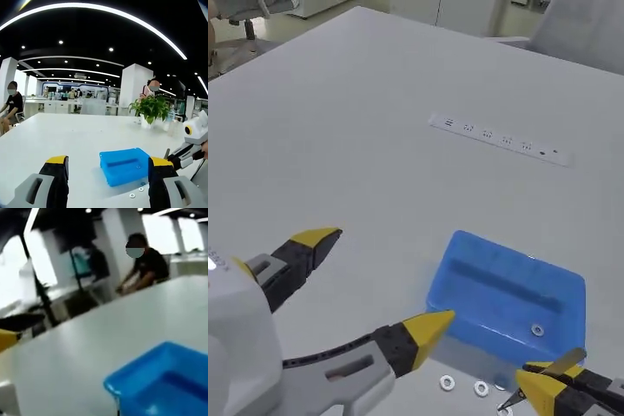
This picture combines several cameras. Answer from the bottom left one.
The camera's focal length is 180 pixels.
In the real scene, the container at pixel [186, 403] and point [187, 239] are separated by 632 centimetres, point to point.
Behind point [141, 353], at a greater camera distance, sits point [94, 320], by 31 centimetres.
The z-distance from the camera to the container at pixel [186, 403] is 19 centimetres.
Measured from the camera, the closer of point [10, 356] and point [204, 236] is point [10, 356].
